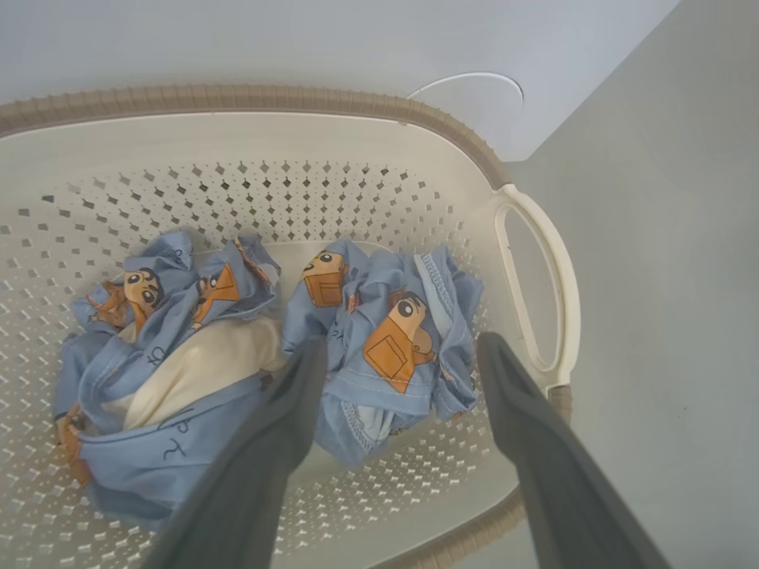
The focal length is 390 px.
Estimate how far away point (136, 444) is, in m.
0.180
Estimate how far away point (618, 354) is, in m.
0.356
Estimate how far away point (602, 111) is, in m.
0.435
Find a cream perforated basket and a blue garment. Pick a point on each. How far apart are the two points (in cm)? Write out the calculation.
Cream perforated basket: pixel (56, 178), depth ≈ 18.5 cm
Blue garment: pixel (394, 321), depth ≈ 19.3 cm
Offset in the image plane ≈ 18.2 cm
Depth offset = 19.3 - 18.5 = 0.8 cm
Total distance = sqrt(offset in the image plane^2 + depth offset^2) = sqrt(18.2^2 + 0.8^2) = 18.2 cm
